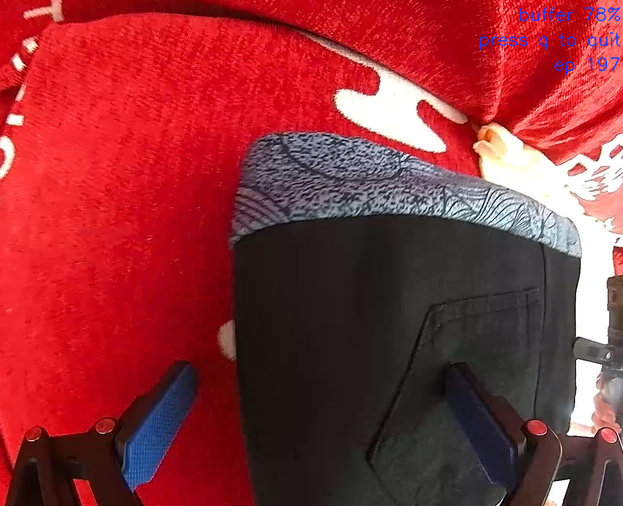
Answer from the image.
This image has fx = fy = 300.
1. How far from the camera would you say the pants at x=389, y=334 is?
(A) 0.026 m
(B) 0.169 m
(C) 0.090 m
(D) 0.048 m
C
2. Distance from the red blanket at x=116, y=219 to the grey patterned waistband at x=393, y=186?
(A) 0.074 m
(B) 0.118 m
B
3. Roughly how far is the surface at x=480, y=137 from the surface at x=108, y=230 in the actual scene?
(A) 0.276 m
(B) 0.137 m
A
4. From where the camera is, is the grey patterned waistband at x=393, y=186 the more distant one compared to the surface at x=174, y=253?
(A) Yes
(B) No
B
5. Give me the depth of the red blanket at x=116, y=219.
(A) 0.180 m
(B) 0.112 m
B
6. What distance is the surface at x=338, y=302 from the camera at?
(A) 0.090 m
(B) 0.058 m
A
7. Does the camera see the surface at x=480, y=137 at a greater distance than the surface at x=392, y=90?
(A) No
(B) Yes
B
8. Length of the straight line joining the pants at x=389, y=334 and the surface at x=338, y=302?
0.020 m
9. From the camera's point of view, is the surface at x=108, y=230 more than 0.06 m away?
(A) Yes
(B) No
A
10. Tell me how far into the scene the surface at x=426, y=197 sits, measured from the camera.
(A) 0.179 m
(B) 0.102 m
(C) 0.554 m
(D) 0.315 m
B
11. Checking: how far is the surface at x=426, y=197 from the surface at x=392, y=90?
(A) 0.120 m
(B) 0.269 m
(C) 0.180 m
A
